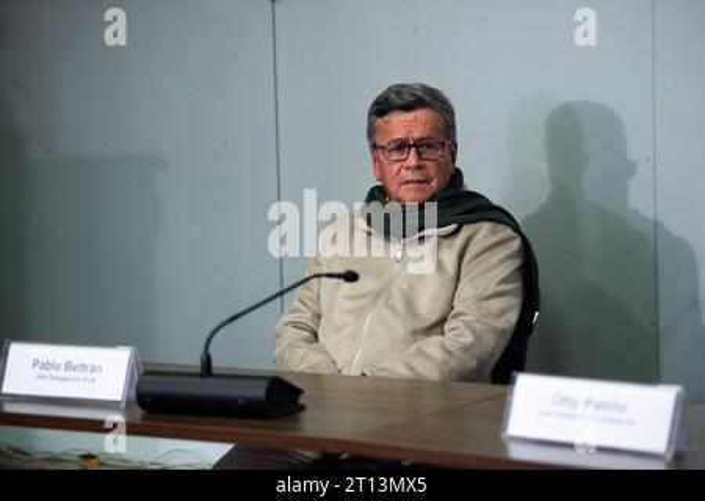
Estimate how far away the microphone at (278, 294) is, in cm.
265.4
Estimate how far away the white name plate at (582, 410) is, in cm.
239.3
